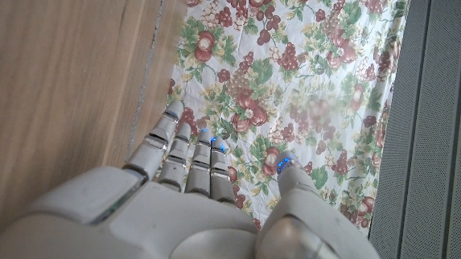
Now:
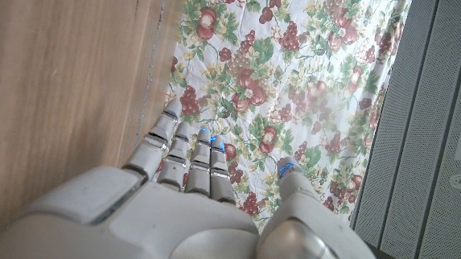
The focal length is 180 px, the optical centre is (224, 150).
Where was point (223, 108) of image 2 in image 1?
[222, 130]
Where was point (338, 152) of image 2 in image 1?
[345, 172]
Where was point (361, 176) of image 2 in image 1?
[373, 198]
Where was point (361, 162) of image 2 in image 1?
[371, 183]
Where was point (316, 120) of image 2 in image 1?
[320, 139]
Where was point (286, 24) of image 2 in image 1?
[284, 45]
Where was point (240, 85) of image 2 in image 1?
[239, 106]
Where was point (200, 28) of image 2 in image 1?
[198, 51]
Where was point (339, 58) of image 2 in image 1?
[339, 76]
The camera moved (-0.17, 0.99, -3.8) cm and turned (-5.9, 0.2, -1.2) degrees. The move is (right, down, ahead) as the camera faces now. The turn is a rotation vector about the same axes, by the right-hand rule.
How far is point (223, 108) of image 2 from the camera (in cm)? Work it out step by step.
Match in image 1: (222, 130)
Lens distortion: small
Without the rotation = (222, 130) rotated by (5.9, -0.2, 1.2) degrees = (222, 111)
Shift in y = 111 - 108 = 3 px, too small to triangulate
Depth by eye ~ 62.8 cm
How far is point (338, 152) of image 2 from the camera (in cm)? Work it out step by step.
Match in image 1: (345, 172)
Lens distortion: small
Without the rotation = (345, 172) rotated by (5.9, -0.2, 1.2) degrees = (343, 156)
Shift in x = 343 - 338 = 5 px, too small to triangulate
Depth by eye ~ 74.6 cm
